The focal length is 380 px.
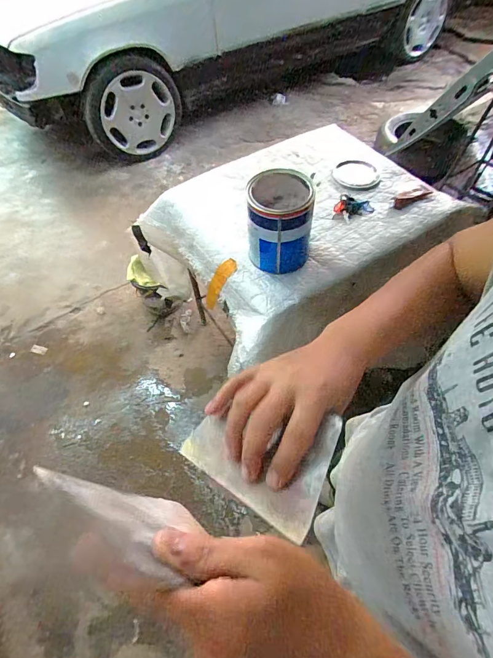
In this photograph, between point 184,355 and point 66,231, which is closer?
point 184,355

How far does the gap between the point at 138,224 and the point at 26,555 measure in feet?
4.133

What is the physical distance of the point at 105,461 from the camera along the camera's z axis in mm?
1436

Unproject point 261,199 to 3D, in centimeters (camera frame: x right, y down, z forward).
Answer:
(4.0, -34.0, 99.1)

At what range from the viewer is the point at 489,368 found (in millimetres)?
286

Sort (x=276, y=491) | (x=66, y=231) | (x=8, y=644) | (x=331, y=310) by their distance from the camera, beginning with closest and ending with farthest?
(x=276, y=491), (x=331, y=310), (x=8, y=644), (x=66, y=231)

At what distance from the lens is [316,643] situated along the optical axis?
0.220m

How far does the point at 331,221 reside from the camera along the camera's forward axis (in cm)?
112.2

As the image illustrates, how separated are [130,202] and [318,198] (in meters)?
1.679

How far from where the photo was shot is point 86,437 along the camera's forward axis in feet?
4.925

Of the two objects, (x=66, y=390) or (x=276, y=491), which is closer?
(x=276, y=491)

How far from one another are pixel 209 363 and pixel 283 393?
1461mm

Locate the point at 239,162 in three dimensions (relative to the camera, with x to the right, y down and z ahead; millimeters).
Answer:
(-24, -571, 1294)

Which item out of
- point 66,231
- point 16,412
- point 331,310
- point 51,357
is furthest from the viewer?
point 66,231

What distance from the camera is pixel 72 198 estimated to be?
2511 mm

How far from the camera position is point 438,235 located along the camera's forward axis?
1103 millimetres

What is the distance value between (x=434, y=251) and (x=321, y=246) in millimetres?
618

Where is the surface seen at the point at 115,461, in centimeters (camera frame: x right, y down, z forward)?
(-50.2, 50.7, 144.1)

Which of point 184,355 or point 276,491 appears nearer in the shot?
point 276,491

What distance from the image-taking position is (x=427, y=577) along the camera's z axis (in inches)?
11.63

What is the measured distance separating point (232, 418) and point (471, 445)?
7.49 inches

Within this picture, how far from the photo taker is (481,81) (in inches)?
68.47

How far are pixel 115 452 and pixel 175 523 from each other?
132.2 centimetres
